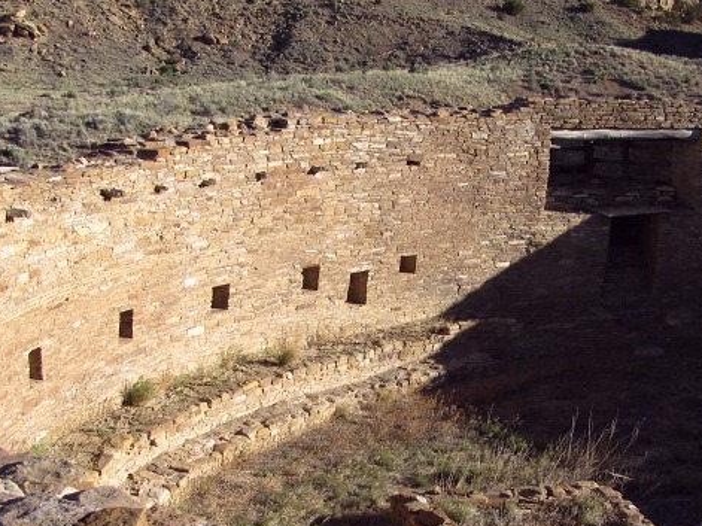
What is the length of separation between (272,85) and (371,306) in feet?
24.8

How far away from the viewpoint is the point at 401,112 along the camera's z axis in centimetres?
1460

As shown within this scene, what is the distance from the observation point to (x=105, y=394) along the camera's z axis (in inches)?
419

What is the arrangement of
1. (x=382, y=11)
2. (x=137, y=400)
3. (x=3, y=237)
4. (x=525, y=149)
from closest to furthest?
1. (x=3, y=237)
2. (x=137, y=400)
3. (x=525, y=149)
4. (x=382, y=11)

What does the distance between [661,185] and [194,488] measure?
9.00 m

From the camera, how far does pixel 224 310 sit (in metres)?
12.1

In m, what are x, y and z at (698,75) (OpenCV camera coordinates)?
(7.31, -3.95, 22.04)

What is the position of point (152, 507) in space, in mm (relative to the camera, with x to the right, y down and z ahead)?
(-1137, 1405, 6049)

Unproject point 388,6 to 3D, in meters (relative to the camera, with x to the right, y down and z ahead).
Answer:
(1.17, -7.95, 32.99)

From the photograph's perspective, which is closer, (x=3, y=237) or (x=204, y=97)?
(x=3, y=237)

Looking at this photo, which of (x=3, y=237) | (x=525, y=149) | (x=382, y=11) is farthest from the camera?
(x=382, y=11)

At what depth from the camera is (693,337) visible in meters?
15.2

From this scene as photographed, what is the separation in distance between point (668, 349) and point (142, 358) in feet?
25.7

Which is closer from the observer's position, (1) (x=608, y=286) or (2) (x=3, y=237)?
(2) (x=3, y=237)

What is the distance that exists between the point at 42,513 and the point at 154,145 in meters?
7.45

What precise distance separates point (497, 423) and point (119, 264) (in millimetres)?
4524

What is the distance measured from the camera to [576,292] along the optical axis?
49.4ft

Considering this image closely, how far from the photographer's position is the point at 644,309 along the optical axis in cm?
1534

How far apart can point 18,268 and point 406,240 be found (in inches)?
223

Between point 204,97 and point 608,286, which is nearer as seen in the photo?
point 608,286

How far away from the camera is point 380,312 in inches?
542

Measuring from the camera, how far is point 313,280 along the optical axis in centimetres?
1308

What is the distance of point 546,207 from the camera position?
14.9 m
